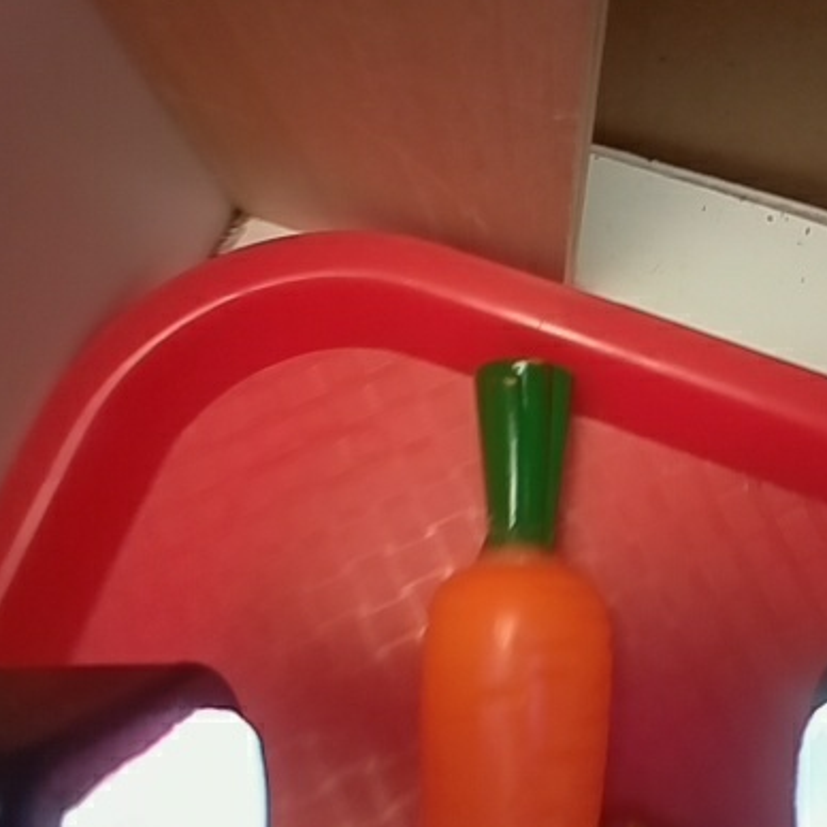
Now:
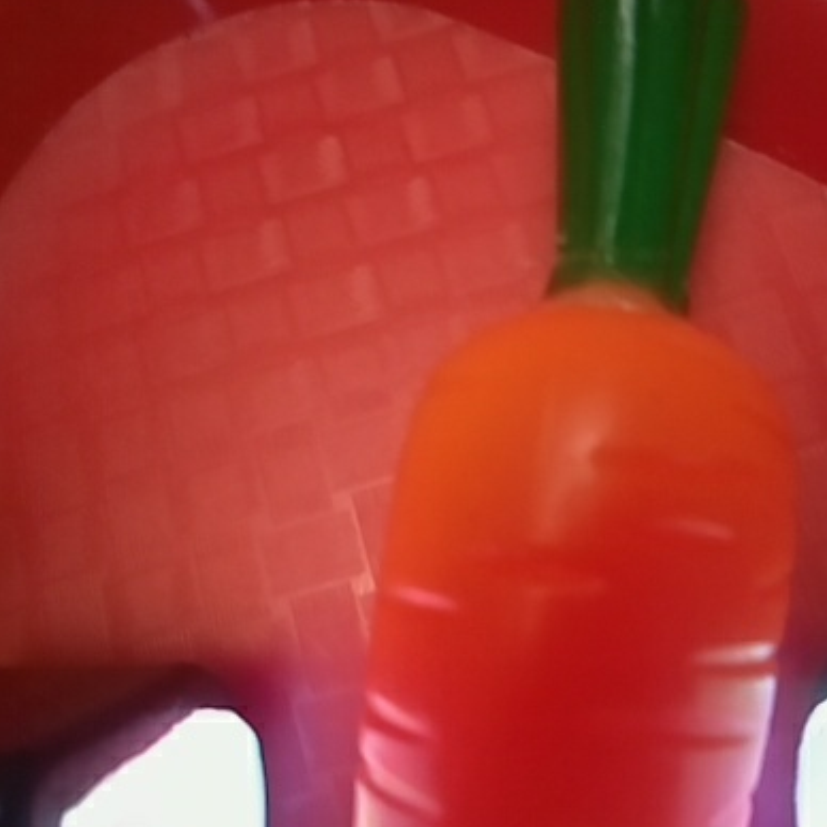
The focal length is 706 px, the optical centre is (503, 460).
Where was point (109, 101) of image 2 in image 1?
[206, 425]
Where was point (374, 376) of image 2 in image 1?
[395, 583]
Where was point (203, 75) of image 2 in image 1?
[264, 404]
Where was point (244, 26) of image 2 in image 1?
[283, 369]
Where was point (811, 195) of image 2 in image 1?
[633, 441]
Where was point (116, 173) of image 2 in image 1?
[219, 473]
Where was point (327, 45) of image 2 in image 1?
[338, 378]
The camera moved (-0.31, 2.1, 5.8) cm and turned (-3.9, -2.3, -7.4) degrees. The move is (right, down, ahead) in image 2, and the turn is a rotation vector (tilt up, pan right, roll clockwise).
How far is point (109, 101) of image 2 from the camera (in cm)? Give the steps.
Match in image 1: (206, 425)
Lens distortion: too large to triangulate
Depth ≈ 8.3 cm
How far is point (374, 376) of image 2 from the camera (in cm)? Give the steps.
Match in image 1: (395, 583)
Lens distortion: small
Without the rotation = (395, 583) rotated by (3.9, 2.3, 7.4) degrees = (413, 521)
Disparity in y = 521 − 376 = 145 px
Pixels from centre = 521 − 460 = 61 px
Depth = (focal length × move down − pixels from centre × move ahead) ÷ disparity = (706 × 2.1 − 61 × 5.8) ÷ 145 = (1482.6 − 353.8) ÷ 145 = 1128.8 ÷ 145 = 7.8 cm
